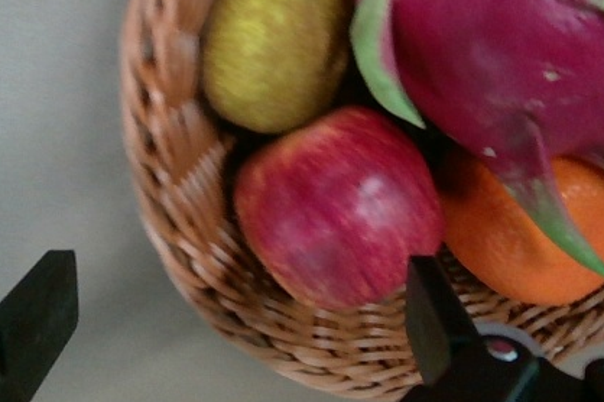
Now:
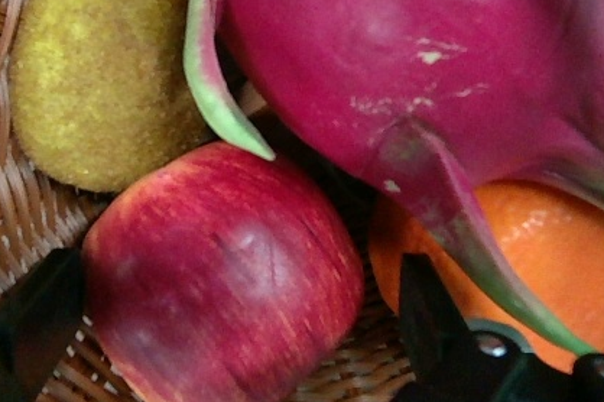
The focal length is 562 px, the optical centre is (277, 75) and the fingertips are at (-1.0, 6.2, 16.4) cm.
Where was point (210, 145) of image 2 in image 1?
[341, 110]
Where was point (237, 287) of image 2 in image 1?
[372, 220]
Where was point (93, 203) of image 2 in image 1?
[232, 134]
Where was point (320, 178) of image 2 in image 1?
[415, 140]
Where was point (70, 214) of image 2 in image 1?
[219, 143]
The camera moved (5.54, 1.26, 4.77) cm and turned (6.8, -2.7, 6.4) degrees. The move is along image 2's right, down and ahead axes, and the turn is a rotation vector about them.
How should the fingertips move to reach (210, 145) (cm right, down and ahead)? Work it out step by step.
Match in image 1: (341, 110)
Lens distortion: small
Corrected for the turn = (341, 110) rotated by (-6.8, 2.7, -6.4) degrees = (376, 169)
Shift in x = 376 - 210 = 166 px
Pixels from centre = 376 - 277 = 99 px
Depth = (focal length * move right - pixels from centre * move ahead) / shift = (562 * 5.54 - 99 * 4.77) / 166 = (3113.48 - 472.23) / 166 = 2641.25 / 166 = 15.9 cm
Right of the camera = (x - centre x) * depth / focal length = (210 - 277) * 15.9 / 562 = -1.9 cm
Down from the camera = (y - centre y) * depth / focal length = (145 - 75) * 15.9 / 562 = 2.0 cm
From the fingertips = (right, down, depth) - fingertips = (-1.9, 2.0, 15.9) - (-1.0, 6.2, 16.4) = (-0.9, -4.2, -0.5) cm
If I closed now, would that point be between the fingertips? no
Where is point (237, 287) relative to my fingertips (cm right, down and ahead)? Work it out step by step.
Match in image 1: (372, 220)
Lens distortion: small
Corrected for the turn = (372, 220) rotated by (-6.8, 2.7, -6.4) degrees = (424, 282)
Shift in x = 424 - 237 = 187 px
Pixels from centre = 424 - 277 = 147 px
Depth = (focal length * move right - pixels from centre * move ahead) / shift = (562 * 5.54 - 147 * 4.77) / 187 = (3113.48 - 701.19) / 187 = 2412.29 / 187 = 12.9 cm
Right of the camera = (x - centre x) * depth / focal length = (237 - 277) * 12.9 / 562 = -0.9 cm
Down from the camera = (y - centre y) * depth / focal length = (287 - 75) * 12.9 / 562 = 4.9 cm
From the fingertips = (right, down, depth) - fingertips = (-0.9, 4.9, 12.9) - (-1.0, 6.2, 16.4) = (0.1, -1.3, -3.5) cm
If I closed now, would that point be between the fingertips? maybe
